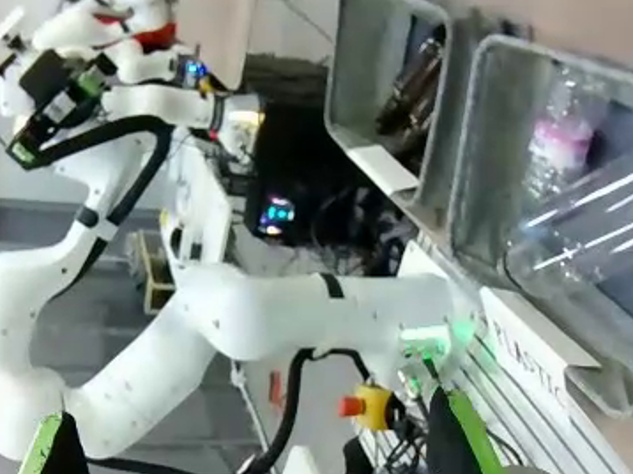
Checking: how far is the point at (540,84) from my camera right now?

58.2 centimetres

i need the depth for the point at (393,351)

98.0 centimetres

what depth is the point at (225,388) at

441.1 centimetres

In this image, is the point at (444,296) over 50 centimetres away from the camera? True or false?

true

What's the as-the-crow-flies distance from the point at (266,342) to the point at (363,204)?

164.3 centimetres

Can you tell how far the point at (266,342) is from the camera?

87.7 centimetres

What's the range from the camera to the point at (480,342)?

90.3 centimetres

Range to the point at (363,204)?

247.7 centimetres

